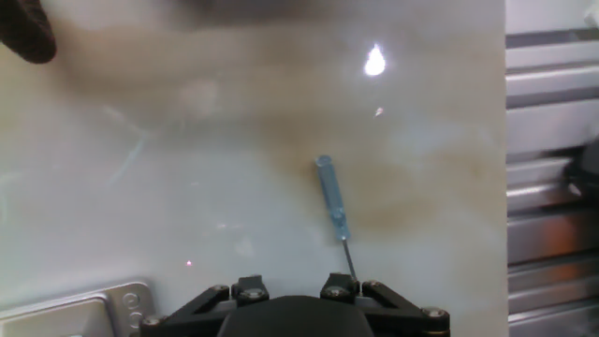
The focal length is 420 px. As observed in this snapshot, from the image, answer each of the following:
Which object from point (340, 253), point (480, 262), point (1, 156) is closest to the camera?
point (1, 156)

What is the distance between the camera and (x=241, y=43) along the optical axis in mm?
243

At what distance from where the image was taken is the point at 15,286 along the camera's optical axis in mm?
246

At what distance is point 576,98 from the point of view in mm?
290

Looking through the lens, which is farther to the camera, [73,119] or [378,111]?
[378,111]

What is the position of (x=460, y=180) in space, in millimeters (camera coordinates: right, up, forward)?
(107, -10, 284)

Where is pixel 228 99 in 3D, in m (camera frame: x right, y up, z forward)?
(-0.043, 0.038, 0.248)

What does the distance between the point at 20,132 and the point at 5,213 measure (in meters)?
0.047

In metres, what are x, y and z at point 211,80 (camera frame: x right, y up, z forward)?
(-0.052, 0.048, 0.244)

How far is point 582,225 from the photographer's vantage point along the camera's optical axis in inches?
12.27

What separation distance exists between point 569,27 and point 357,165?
0.546ft

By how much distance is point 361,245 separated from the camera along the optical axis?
0.280 meters

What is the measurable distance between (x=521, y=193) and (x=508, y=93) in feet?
0.235

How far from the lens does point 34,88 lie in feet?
0.750

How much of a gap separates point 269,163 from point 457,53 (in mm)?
137

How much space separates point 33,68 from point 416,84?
0.720 ft

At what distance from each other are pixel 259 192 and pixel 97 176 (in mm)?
93

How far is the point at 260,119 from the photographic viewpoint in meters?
0.253

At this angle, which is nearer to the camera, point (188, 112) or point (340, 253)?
point (188, 112)

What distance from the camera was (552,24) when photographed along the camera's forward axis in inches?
10.86

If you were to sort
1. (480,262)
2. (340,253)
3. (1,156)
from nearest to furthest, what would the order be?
(1,156) → (340,253) → (480,262)

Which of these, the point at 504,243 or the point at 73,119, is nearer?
the point at 73,119

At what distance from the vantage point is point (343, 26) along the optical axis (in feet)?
0.824
